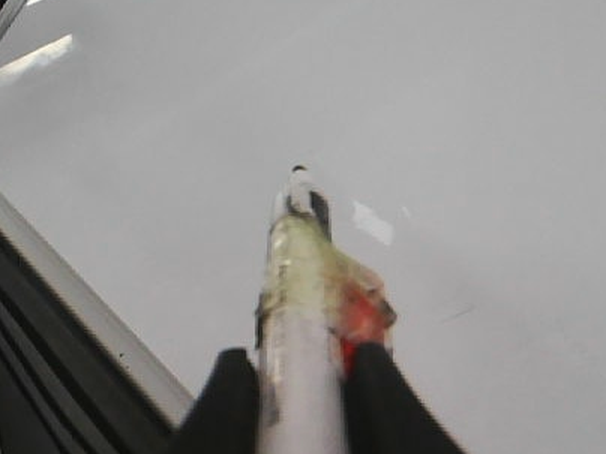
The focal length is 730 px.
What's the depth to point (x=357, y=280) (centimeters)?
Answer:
15.1 cm
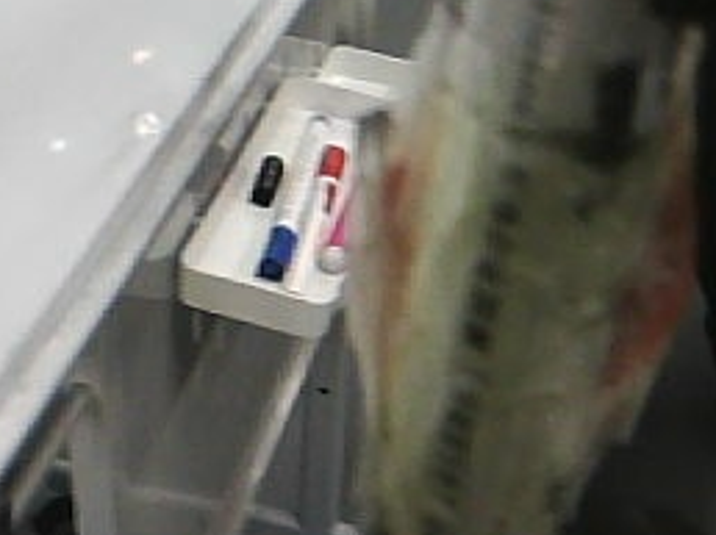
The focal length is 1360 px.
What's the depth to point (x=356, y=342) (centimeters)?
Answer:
10.3 cm
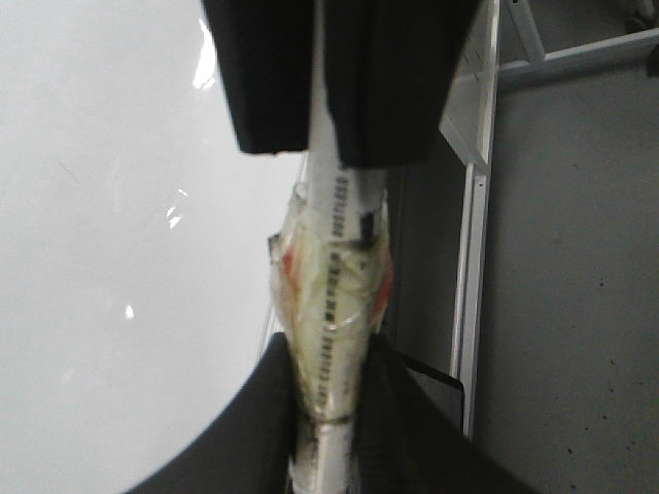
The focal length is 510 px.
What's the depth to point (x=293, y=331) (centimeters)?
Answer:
9.9 cm
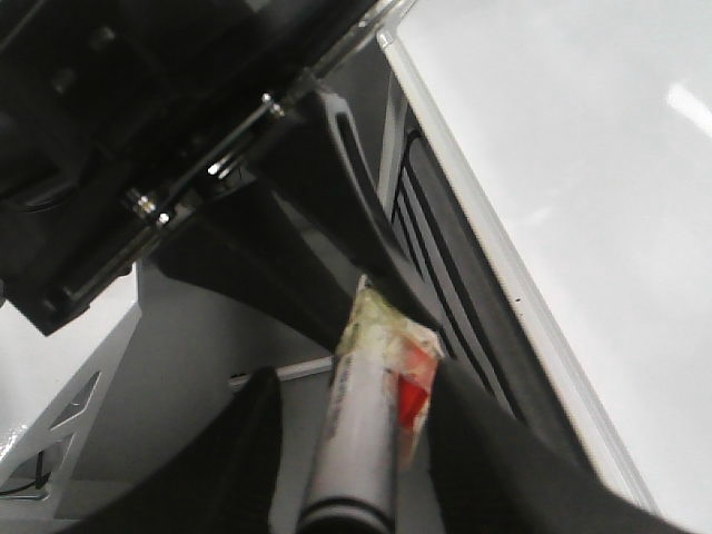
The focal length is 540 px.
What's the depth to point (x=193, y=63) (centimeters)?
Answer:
12.0 cm
